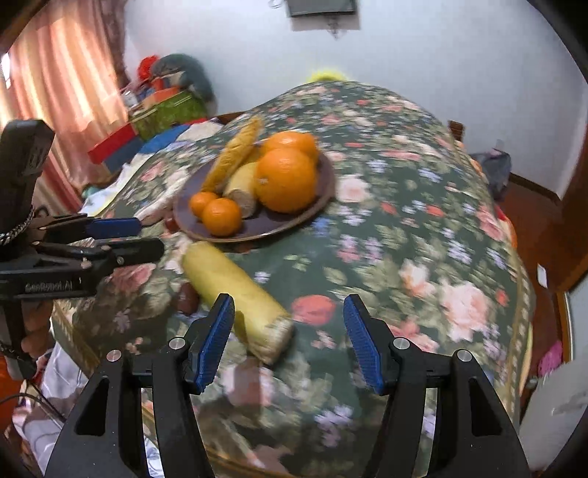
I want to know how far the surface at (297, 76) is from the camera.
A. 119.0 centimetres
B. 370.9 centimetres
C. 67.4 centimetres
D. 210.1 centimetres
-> A
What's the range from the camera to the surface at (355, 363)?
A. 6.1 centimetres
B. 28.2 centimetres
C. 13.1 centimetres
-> C
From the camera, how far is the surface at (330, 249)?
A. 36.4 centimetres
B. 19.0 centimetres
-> B
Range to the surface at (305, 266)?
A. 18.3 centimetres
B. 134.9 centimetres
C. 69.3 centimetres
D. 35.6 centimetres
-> A
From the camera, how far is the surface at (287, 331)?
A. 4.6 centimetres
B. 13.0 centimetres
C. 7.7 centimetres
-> B
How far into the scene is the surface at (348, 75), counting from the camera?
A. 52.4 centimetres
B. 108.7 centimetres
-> B
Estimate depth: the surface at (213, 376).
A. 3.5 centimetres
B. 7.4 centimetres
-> B
